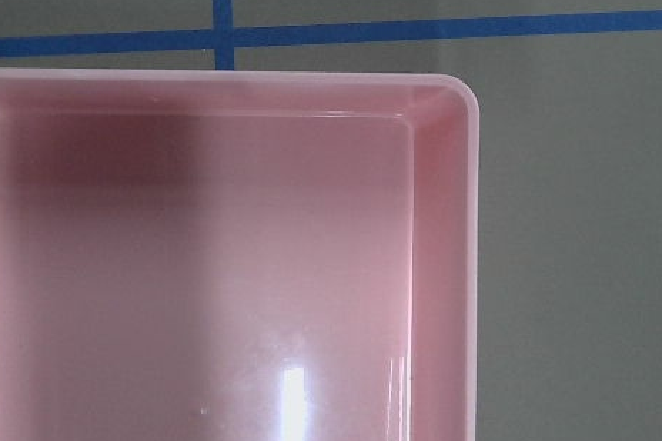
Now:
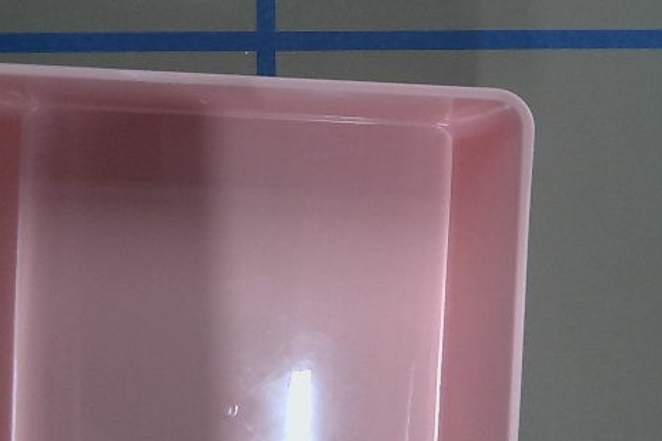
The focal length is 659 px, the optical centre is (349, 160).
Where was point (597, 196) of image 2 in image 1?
[563, 181]
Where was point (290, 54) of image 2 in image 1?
[248, 50]
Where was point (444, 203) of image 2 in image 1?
[409, 194]
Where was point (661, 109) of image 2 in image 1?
[624, 91]
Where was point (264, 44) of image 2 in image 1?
[221, 41]
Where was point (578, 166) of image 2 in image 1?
[543, 151]
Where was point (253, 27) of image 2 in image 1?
[209, 25]
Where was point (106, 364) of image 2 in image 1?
[76, 368]
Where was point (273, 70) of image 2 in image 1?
[231, 66]
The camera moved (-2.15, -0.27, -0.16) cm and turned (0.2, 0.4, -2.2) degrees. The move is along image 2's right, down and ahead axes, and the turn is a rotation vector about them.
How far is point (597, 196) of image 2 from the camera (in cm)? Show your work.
Match in image 1: (563, 181)
Lens distortion: small
Corrected for the turn = (563, 181) rotated by (-0.2, -0.4, 2.2) degrees = (557, 191)
Parallax in x = 557 - 597 = -40 px
Pixels from centre = 557 - 349 = 208 px
Depth = (focal length · move right - pixels from centre · move ahead) / parallax = (659 · (-2.15) - 208 · (-0.16)) / (-40) = (-1416.85 - (-33.28)) / (-40) = -1383.57 / (-40) = 34.6 cm
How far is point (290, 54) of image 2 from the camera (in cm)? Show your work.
Match in image 1: (248, 50)
Lens distortion: small
Corrected for the turn = (248, 50) rotated by (-0.2, -0.4, 2.2) degrees = (248, 48)
Parallax in x = 248 - 290 = -42 px
Pixels from centre = 248 - 349 = -101 px
Depth = (focal length · move right - pixels from centre · move ahead) / parallax = (659 · (-2.15) - (-101) · (-0.16)) / (-42) = (-1416.85 - 16.16) / (-42) = -1433.01 / (-42) = 34.1 cm
